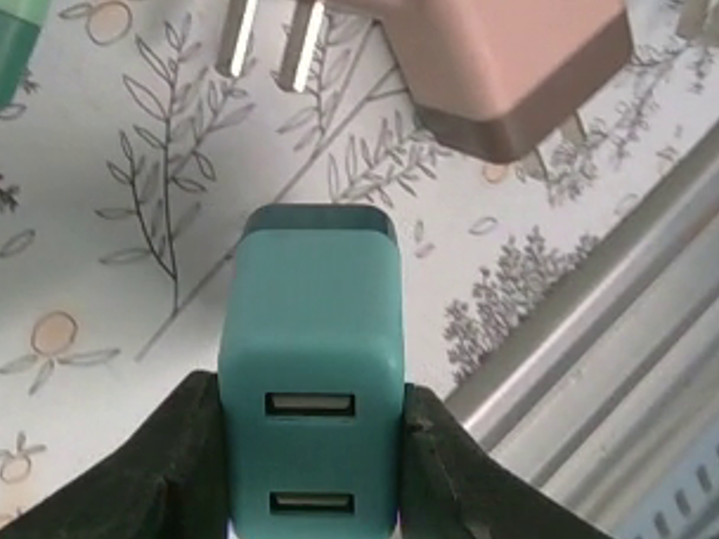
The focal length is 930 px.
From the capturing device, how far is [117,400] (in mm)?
179

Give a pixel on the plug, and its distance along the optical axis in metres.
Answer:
(308, 398), 0.130 metres

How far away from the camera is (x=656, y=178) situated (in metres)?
0.255

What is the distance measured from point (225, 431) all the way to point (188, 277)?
0.182ft

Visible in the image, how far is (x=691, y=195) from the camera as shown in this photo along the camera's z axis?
26.9cm

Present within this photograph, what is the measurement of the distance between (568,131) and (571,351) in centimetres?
6.5

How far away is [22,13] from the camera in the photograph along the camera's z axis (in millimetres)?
119

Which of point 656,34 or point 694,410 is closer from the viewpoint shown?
point 656,34

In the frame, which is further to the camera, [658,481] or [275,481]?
[658,481]

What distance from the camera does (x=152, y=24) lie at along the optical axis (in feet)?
0.517

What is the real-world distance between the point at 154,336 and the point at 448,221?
0.243ft

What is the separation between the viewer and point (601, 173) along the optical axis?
24.1 centimetres

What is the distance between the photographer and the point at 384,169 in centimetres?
19.8

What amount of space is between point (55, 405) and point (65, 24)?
0.230ft

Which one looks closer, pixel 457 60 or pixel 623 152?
pixel 457 60

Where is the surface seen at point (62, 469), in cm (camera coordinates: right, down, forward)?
(-5.8, 3.9, 17.7)

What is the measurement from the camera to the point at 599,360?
0.886 ft

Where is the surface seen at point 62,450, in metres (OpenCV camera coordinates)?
(-0.057, 0.035, 0.175)
